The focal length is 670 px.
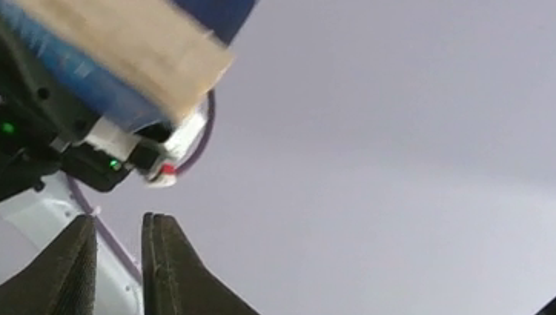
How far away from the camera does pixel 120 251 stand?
0.59 m

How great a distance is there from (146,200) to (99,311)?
386 millimetres

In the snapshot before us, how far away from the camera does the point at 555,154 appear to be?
3.323ft

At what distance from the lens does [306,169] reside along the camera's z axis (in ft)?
3.21

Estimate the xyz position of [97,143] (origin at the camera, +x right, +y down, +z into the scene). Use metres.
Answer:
(-0.125, -0.009, 0.446)

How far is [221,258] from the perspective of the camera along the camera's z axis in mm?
1016

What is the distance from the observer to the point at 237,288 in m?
1.04

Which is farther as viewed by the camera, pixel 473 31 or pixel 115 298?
pixel 473 31

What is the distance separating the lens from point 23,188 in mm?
510

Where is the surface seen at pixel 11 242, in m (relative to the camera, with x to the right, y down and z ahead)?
(-0.408, 0.131, 0.972)

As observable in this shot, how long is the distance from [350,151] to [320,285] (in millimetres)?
219

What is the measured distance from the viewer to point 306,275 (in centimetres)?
104.1

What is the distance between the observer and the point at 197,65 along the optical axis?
28.3 centimetres

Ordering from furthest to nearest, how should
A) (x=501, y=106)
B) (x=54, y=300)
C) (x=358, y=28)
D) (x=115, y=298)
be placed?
(x=501, y=106) > (x=358, y=28) > (x=115, y=298) > (x=54, y=300)

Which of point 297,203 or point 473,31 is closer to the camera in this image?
point 473,31

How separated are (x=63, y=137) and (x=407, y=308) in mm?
788

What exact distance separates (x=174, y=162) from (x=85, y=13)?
19.6cm

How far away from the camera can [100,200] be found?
0.96m

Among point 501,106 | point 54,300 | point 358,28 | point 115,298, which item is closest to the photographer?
point 54,300

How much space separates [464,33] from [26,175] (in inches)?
25.25

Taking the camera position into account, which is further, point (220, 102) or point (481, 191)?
point (481, 191)

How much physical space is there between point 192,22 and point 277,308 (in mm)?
824

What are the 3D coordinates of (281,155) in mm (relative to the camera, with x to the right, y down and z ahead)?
(1, -2, 967)
